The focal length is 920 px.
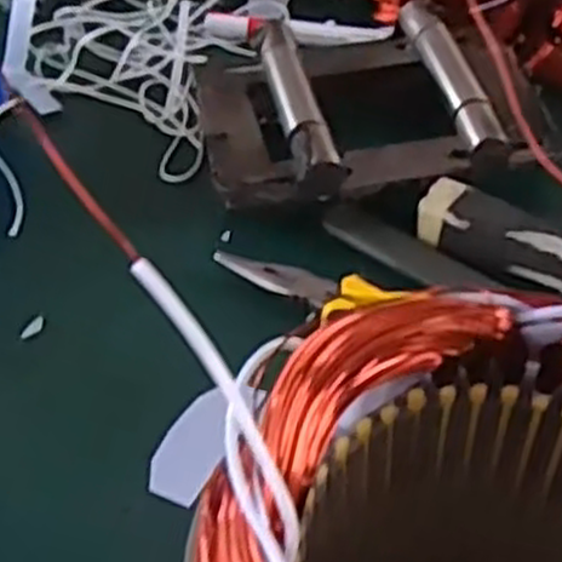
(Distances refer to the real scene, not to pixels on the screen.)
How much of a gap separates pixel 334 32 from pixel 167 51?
0.115m

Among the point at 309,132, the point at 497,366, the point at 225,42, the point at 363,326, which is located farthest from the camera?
the point at 225,42

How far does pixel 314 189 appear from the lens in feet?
1.779

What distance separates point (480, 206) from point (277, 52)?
0.524ft

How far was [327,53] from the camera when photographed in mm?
598

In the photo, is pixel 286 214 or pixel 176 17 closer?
pixel 286 214

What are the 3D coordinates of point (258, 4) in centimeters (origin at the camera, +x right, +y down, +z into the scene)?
(-1.4, -19.9, 69.6)

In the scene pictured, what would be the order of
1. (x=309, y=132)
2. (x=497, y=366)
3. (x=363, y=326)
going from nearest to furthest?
(x=363, y=326)
(x=497, y=366)
(x=309, y=132)

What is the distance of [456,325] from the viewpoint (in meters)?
0.247

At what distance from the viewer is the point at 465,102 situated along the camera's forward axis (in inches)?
20.49

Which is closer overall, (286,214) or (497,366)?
(497,366)

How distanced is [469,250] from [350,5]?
0.951 feet

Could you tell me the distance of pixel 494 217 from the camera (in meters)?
0.488

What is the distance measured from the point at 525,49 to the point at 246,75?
197 millimetres

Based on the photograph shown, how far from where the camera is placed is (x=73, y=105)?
2.010ft

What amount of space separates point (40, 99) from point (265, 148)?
169mm

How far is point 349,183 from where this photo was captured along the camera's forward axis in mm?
509

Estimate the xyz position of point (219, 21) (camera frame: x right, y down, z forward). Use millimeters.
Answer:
(-40, -177, 660)

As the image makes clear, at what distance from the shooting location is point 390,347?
238mm

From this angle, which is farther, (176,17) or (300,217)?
(176,17)

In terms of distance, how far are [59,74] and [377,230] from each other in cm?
24.9

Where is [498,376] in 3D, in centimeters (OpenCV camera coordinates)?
(6.3, 2.8, 26.0)

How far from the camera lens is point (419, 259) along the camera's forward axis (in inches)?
19.77
